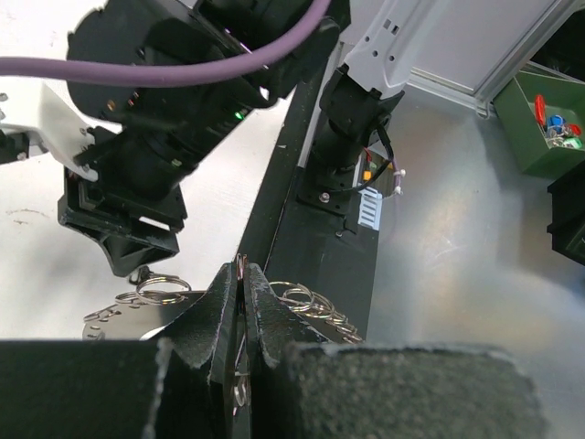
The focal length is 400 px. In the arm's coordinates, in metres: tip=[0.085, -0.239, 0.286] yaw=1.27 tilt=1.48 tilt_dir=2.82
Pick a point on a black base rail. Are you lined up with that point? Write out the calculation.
Black base rail: pixel (295, 230)
Where the gripper would land if it went straight down: (188, 401)
Error right in the image: about 0.114 m
Error up in the image: about 0.201 m
Image right, in the arm's axes = (cos(yaw), sin(yaw)) = (cos(1.27), sin(1.27)) = (0.296, 0.955)
Image up, in the arm's axes = (-sin(yaw), cos(yaw)) = (-0.955, 0.296)
Move = error right * image right + error up * image up = 0.114 * (0.296, 0.955) + 0.201 * (-0.955, 0.296) = (-0.158, 0.168) m
Target = tip + move = (0.085, -0.239) + (-0.158, 0.168) = (-0.073, -0.071) m
Length of the move = sqrt((-0.158)^2 + 0.168^2) = 0.231 m
Lined up (within 0.02 m)? 0.231 >= 0.02, so no
